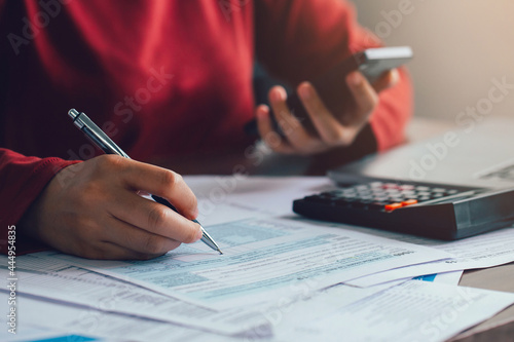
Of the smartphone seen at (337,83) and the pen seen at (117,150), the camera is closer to the pen.
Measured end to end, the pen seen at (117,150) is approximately 12 centimetres.
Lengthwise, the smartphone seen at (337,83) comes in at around 15 centimetres.
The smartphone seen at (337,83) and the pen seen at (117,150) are 29 centimetres apart.
